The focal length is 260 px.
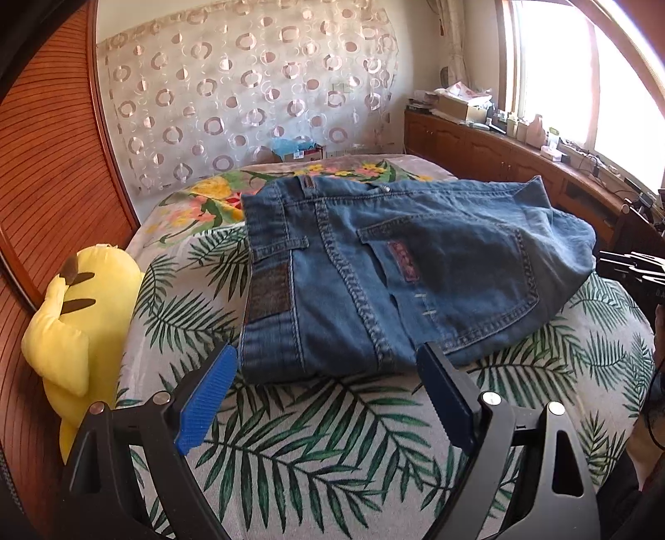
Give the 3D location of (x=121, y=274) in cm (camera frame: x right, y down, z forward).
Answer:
(-40.3, -0.9, 39.0)

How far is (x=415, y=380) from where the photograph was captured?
0.165 metres

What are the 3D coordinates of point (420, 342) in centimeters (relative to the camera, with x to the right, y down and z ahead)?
(6.6, 4.4, 16.8)

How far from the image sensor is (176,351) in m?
0.190

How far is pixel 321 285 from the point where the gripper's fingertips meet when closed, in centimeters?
7.2

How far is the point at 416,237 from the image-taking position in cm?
23.2

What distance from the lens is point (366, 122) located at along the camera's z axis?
68.07 inches

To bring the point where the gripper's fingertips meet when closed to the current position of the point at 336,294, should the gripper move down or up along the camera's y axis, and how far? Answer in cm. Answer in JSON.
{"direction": "up", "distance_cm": 2.4}

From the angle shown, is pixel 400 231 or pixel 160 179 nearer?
pixel 400 231

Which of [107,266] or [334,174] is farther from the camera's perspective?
[334,174]

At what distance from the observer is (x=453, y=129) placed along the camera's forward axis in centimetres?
138.5

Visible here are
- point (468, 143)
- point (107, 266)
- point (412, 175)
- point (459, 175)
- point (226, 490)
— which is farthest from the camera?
point (459, 175)

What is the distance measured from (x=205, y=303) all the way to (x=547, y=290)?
324 millimetres

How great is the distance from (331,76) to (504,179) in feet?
4.499

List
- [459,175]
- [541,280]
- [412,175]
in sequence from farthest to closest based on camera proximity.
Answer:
[459,175], [412,175], [541,280]

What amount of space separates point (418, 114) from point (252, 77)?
127.8 cm

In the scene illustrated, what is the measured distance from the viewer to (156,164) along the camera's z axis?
146.9 cm

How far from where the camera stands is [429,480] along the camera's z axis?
0.361 feet

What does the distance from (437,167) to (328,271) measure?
1.306 m

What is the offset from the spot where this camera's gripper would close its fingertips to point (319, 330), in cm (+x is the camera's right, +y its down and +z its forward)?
(-0.4, -0.1, 3.5)

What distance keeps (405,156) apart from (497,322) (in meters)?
1.422

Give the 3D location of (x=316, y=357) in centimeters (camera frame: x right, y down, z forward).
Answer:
(-0.6, 4.9, 15.6)

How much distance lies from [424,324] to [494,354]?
6.8 cm

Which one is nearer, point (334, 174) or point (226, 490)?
point (226, 490)

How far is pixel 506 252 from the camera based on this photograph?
20.0 centimetres

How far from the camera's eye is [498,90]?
116.1cm

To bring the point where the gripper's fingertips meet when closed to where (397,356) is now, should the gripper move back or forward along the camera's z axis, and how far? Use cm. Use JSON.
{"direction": "forward", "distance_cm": 2.6}
